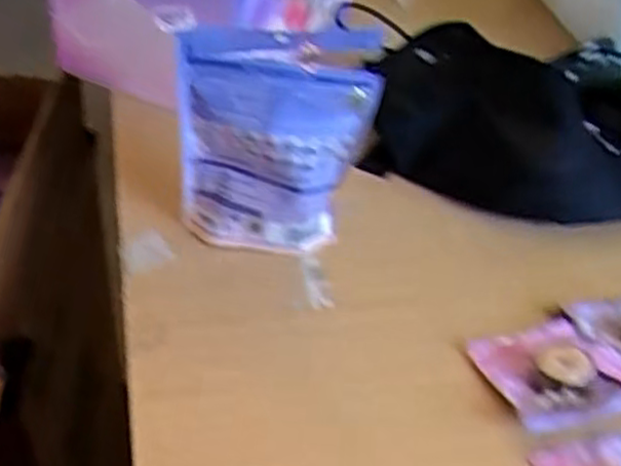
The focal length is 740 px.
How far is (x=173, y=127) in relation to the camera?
2.332ft

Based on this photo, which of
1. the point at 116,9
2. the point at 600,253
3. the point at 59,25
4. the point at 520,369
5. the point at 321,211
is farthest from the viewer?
the point at 59,25

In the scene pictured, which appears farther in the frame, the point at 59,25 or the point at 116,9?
the point at 59,25

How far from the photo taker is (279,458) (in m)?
0.424

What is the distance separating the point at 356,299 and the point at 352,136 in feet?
0.380

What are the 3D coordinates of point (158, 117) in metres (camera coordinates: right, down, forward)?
(-0.149, -0.113, 0.721)

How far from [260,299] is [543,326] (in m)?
0.194

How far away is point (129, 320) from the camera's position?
49.7cm

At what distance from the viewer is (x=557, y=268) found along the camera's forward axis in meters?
0.587

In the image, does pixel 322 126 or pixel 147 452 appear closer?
pixel 147 452

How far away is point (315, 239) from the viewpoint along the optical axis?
55.1 centimetres

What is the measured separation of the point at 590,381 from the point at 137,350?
28.6 cm

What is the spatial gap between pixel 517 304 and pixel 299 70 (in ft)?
0.790

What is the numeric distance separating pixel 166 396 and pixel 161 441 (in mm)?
34

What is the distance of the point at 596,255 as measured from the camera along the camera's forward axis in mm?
597

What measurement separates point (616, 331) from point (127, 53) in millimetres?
478

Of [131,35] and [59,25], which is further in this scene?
[59,25]

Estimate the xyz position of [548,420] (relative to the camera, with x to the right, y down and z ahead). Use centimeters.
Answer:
(14.0, 11.0, 44.4)

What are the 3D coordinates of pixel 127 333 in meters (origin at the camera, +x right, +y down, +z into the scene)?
(-0.123, 0.067, 0.492)

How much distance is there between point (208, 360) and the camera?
1.570ft

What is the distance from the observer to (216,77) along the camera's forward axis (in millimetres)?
506

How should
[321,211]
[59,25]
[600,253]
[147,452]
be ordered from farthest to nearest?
[59,25] > [600,253] > [321,211] > [147,452]

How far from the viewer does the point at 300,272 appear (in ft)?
1.788
